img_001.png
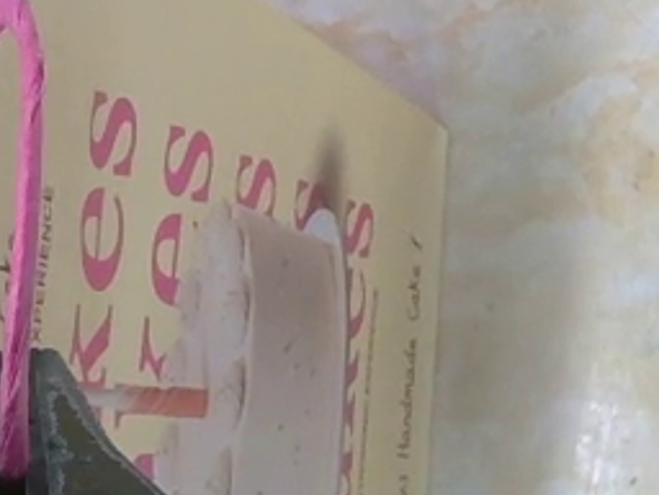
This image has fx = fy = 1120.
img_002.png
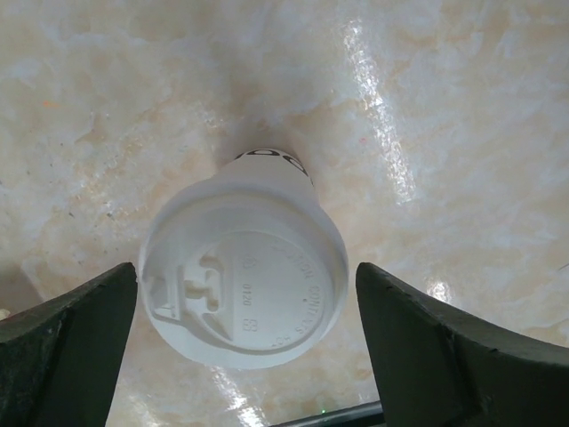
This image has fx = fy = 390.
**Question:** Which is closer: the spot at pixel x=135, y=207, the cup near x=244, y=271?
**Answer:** the cup near x=244, y=271

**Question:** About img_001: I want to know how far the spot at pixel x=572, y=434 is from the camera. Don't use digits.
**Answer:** forty-one centimetres

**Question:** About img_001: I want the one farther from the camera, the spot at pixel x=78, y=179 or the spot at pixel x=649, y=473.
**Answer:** the spot at pixel x=649, y=473

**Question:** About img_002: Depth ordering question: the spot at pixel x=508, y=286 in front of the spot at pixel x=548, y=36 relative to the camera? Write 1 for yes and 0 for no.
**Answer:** 0

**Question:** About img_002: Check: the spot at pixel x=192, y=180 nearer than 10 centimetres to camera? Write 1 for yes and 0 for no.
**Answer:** 0

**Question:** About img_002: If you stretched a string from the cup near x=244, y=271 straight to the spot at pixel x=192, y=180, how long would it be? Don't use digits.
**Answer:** thirteen centimetres

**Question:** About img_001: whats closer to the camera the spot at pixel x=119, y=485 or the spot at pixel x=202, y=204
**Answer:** the spot at pixel x=119, y=485

